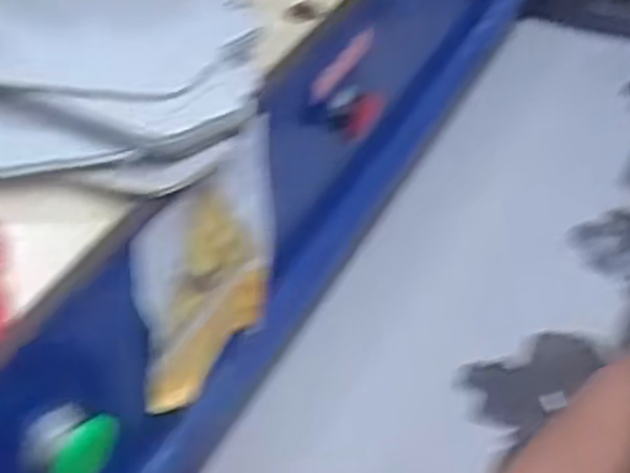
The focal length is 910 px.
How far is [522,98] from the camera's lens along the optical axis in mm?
1050

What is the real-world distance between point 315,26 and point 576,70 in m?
0.605

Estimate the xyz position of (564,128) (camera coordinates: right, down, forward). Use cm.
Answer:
(28.6, -12.4, 105.3)

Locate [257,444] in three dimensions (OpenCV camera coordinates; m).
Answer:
(-0.053, 0.189, 0.828)

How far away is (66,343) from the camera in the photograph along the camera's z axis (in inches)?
18.16

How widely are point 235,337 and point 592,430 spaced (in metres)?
0.250

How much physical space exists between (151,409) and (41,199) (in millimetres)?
160

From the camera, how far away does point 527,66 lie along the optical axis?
3.563 feet

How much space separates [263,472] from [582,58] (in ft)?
2.121

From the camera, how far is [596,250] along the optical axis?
0.917m

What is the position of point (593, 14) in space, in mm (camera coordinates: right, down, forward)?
(412, -329, 1356)

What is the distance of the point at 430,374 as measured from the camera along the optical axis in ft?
2.873

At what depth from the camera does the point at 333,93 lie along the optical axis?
634mm

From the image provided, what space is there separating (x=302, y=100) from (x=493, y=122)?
455 millimetres

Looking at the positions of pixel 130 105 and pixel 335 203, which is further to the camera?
pixel 335 203

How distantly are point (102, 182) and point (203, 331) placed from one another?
0.142 meters

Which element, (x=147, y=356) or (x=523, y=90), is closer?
(x=147, y=356)

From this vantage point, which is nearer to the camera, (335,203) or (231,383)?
(231,383)

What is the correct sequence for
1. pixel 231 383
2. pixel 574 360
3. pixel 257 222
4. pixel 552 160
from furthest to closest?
1. pixel 552 160
2. pixel 574 360
3. pixel 231 383
4. pixel 257 222

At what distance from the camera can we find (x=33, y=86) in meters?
0.488

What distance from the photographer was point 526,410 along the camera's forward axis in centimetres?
77.9

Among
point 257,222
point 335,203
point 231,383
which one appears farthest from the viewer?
point 335,203

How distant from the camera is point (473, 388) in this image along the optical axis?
77.8 centimetres
